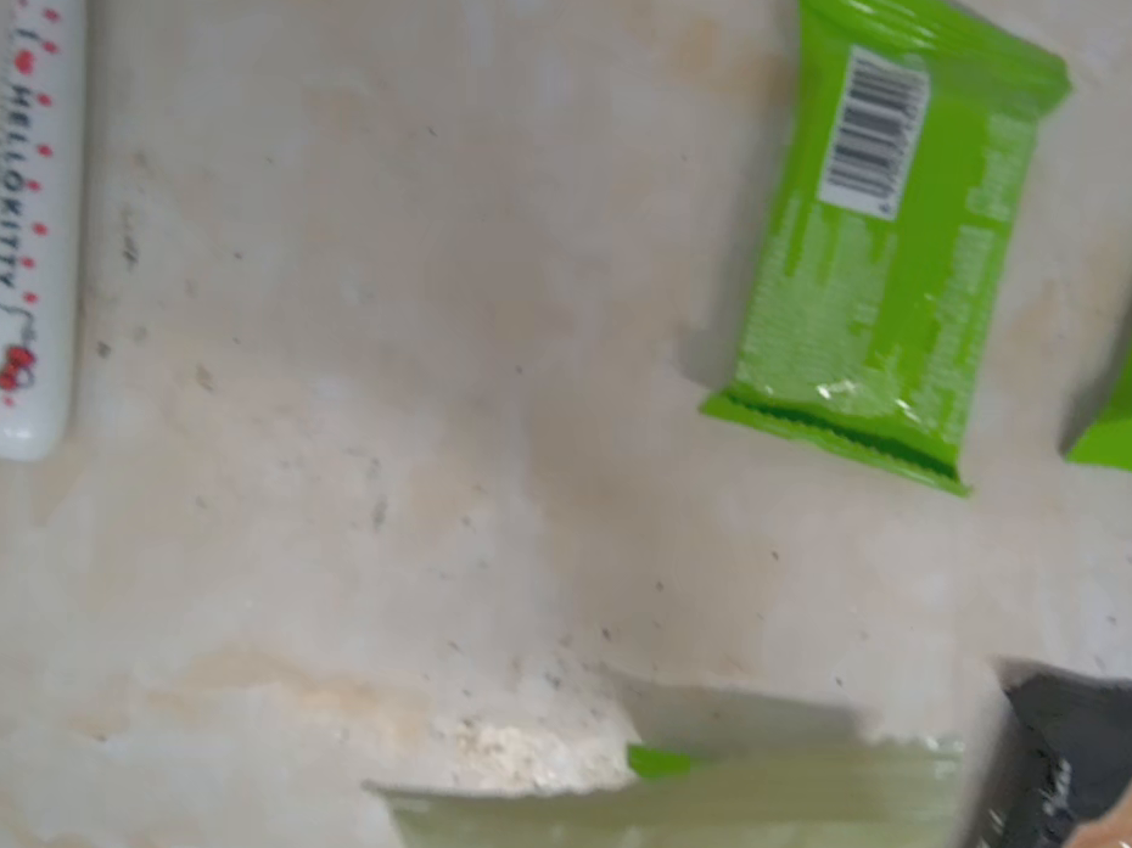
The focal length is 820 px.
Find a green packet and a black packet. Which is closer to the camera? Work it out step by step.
Green packet: pixel (924, 95), depth ≈ 14.5 cm
Black packet: pixel (1094, 825), depth ≈ 17.1 cm
Compare the depths: 14.5 < 17.1
Closer: green packet
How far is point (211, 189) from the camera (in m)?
0.154
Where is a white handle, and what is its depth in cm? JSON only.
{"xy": [23, 354], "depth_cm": 14.7}
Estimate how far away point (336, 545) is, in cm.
16.6
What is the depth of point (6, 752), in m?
0.168
